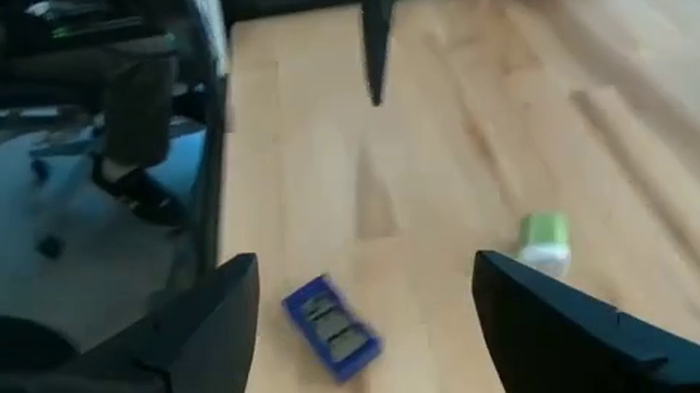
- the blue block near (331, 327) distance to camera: 0.30 m
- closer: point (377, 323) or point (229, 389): point (229, 389)
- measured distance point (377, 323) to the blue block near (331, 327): 0.03 m
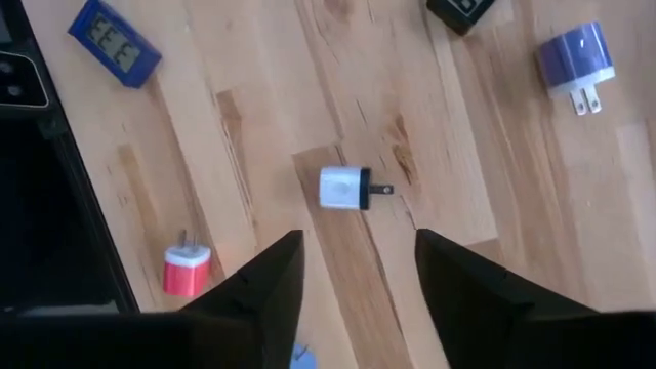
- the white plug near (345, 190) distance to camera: 0.23 m
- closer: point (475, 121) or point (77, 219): point (475, 121)
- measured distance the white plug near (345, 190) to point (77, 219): 0.26 m
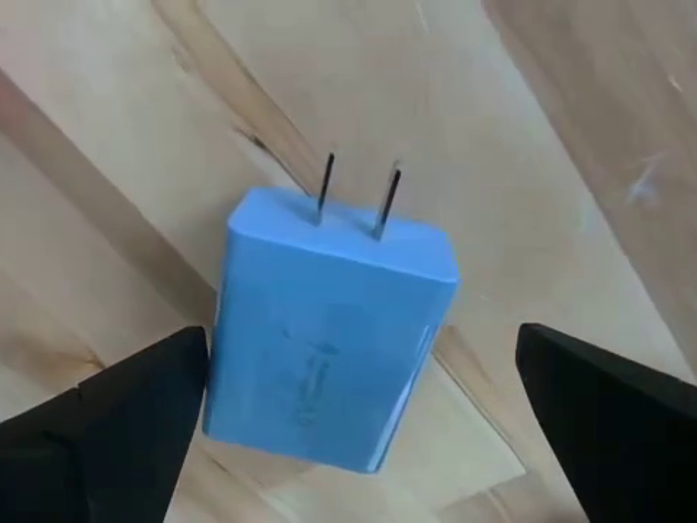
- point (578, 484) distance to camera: 0.09 m
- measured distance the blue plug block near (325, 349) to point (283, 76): 0.06 m
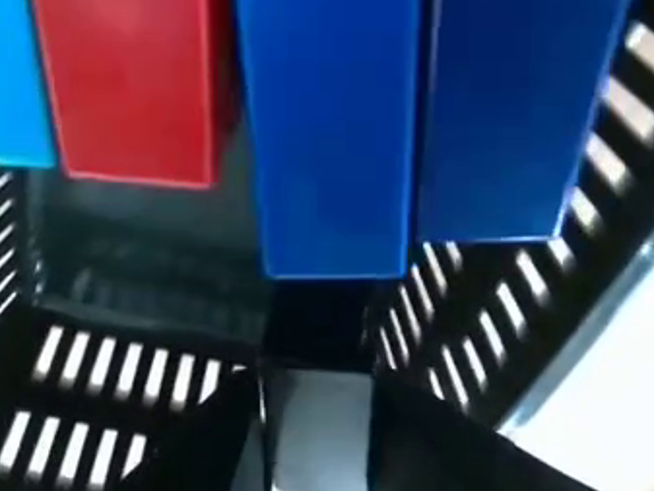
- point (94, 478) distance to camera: 0.14 m
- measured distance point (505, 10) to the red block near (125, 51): 0.03 m
